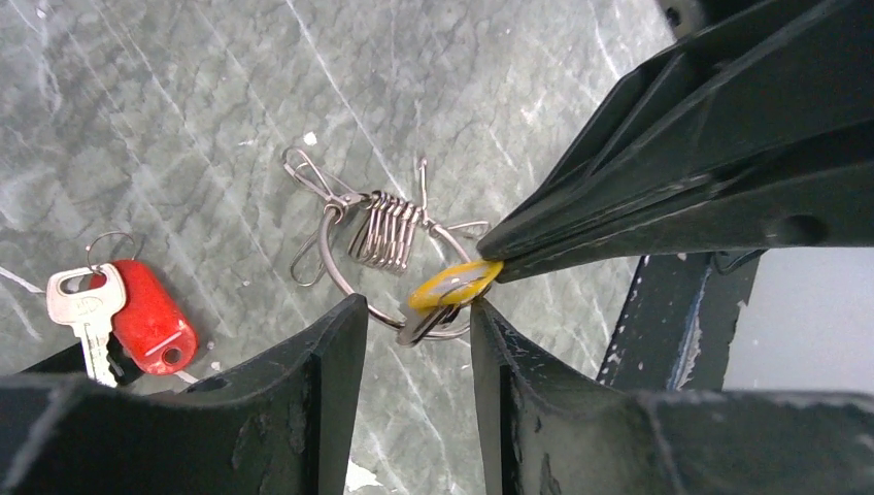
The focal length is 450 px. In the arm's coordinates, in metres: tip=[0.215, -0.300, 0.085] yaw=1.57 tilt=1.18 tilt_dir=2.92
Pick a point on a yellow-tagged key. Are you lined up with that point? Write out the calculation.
Yellow-tagged key: pixel (454, 283)
Going straight down, the gripper lands at: (417, 302)
Error right in the picture ~ 0.005 m
Error up in the picture ~ 0.005 m
Picture right, in the arm's axes = (cos(yaw), sin(yaw)) = (cos(1.57), sin(1.57)) = (0.001, 1.000)
Picture up, in the arm's axes = (-sin(yaw), cos(yaw)) = (-1.000, 0.001)
Move = error right * picture right + error up * picture up = 0.005 * (0.001, 1.000) + 0.005 * (-1.000, 0.001) = (-0.005, 0.005) m
New position = tip + move = (0.215, -0.300) + (-0.005, 0.005) = (0.210, -0.295) m
Length of the move = sqrt((-0.005)**2 + 0.005**2) = 0.007 m
Lined up (within 0.02 m)? 0.007 < 0.02, so yes
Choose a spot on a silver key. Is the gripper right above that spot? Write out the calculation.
Silver key: pixel (82, 304)
Going straight down, the gripper lands at: (417, 302)
Error right in the picture ~ -0.103 m
Error up in the picture ~ -0.001 m
Picture right, in the arm's axes = (cos(yaw), sin(yaw)) = (cos(1.57), sin(1.57)) = (0.001, 1.000)
Picture up, in the arm's axes = (-sin(yaw), cos(yaw)) = (-1.000, 0.001)
Move = error right * picture right + error up * picture up = -0.103 * (0.001, 1.000) + (-0.001) * (-1.000, 0.001) = (0.001, -0.103) m
New position = tip + move = (0.215, -0.300) + (0.001, -0.103) = (0.216, -0.403) m
Length of the move = sqrt(0.001**2 + (-0.103)**2) = 0.103 m
Lined up (within 0.02 m)? 0.103 >= 0.02, so no
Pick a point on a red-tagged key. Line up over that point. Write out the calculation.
Red-tagged key: pixel (148, 320)
Going straight down, the gripper lands at: (417, 302)
Error right in the picture ~ -0.082 m
Error up in the picture ~ -0.006 m
Picture right, in the arm's axes = (cos(yaw), sin(yaw)) = (cos(1.57), sin(1.57)) = (0.001, 1.000)
Picture up, in the arm's axes = (-sin(yaw), cos(yaw)) = (-1.000, 0.001)
Move = error right * picture right + error up * picture up = -0.082 * (0.001, 1.000) + (-0.006) * (-1.000, 0.001) = (0.006, -0.082) m
New position = tip + move = (0.215, -0.300) + (0.006, -0.082) = (0.221, -0.382) m
Length of the move = sqrt(0.006**2 + (-0.082)**2) = 0.082 m
Lined up before the move (within 0.02 m)? 0.082 >= 0.02, so no
